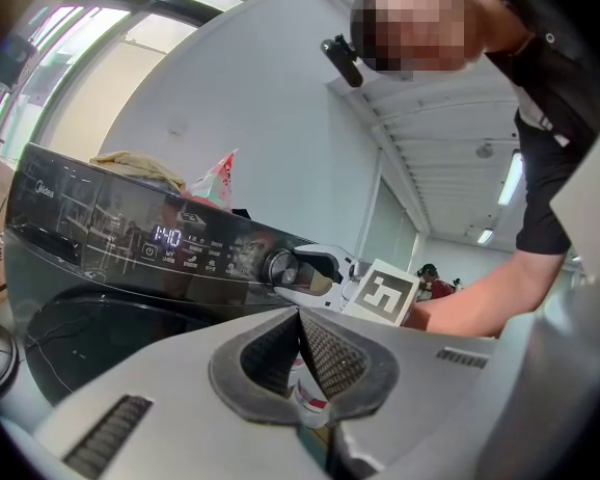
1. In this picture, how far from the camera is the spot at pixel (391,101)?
From the lens, the spot at pixel (391,101) is about 122 cm away.
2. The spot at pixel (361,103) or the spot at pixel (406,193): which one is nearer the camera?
The spot at pixel (361,103) and the spot at pixel (406,193) differ in depth, and the closer of them is the spot at pixel (361,103).
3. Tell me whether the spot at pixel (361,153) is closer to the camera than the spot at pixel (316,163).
no
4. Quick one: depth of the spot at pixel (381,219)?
The depth of the spot at pixel (381,219) is 233 cm.
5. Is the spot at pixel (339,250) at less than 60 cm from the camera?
yes
